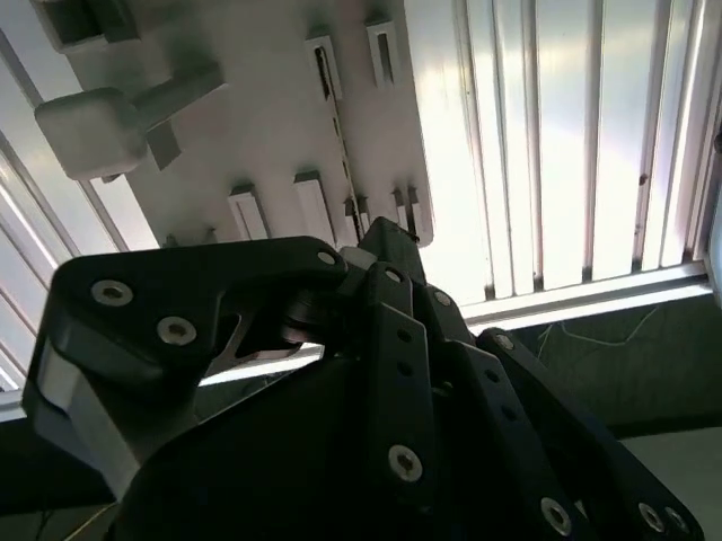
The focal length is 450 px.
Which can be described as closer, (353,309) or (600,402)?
(353,309)

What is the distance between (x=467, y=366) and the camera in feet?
0.317

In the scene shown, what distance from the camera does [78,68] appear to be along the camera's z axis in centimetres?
27.5

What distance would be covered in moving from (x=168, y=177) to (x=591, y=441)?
0.301 metres

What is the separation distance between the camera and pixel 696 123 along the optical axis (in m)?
0.301

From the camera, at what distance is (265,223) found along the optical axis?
0.327 metres

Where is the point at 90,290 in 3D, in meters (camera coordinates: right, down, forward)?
(-0.045, 0.004, 0.074)

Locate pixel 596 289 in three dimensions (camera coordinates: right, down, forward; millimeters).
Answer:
(198, 18, 371)

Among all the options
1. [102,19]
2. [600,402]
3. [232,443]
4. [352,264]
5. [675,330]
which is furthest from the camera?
[600,402]

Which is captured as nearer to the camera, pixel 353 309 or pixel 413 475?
pixel 413 475

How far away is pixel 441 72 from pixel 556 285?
0.199 meters

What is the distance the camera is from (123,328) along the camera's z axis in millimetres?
71

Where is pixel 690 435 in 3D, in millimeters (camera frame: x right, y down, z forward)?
(1233, 627, 1642)

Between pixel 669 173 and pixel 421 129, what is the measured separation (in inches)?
7.35

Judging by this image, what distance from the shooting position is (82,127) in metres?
0.158

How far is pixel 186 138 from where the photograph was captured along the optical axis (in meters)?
0.296

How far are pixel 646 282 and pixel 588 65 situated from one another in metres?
0.189

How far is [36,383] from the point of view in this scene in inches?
3.21

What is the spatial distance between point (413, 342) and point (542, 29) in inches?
10.16

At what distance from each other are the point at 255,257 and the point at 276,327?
0.78 inches

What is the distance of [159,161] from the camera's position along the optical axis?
0.271 metres

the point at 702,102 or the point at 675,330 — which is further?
the point at 675,330

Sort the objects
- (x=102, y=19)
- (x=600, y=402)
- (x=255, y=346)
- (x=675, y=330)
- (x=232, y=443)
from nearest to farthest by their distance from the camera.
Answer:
(x=232, y=443) → (x=255, y=346) → (x=102, y=19) → (x=675, y=330) → (x=600, y=402)
